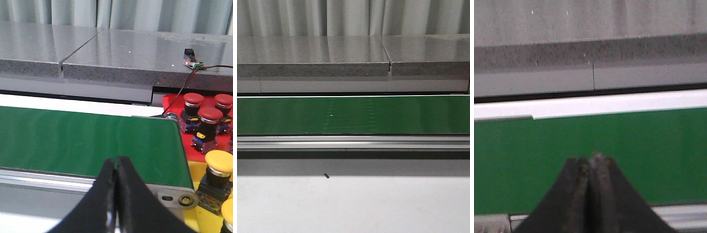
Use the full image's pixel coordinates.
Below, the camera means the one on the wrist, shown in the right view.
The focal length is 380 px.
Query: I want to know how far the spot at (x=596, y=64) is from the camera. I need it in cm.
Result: 59.3 centimetres
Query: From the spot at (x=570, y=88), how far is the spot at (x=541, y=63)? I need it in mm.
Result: 68 millimetres
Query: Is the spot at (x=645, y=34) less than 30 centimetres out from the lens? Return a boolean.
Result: false
